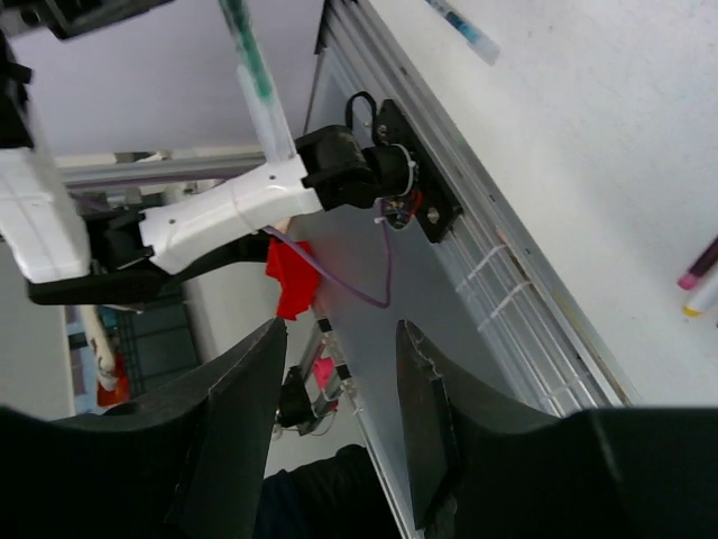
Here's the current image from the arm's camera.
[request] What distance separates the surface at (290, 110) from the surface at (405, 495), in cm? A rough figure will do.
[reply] 74 centimetres
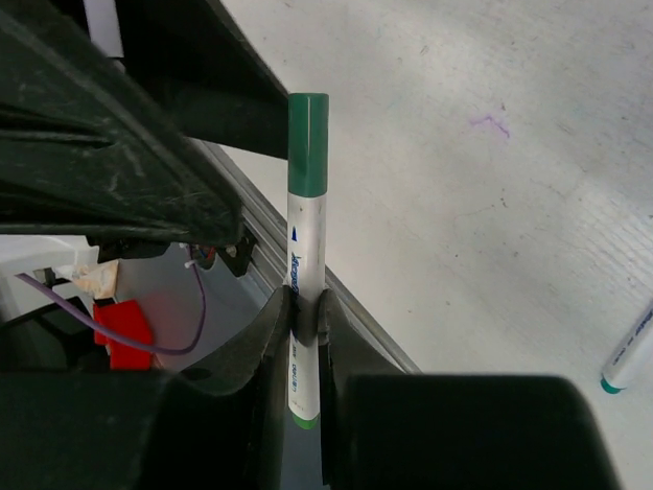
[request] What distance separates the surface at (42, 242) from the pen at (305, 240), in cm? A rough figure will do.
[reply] 36 centimetres
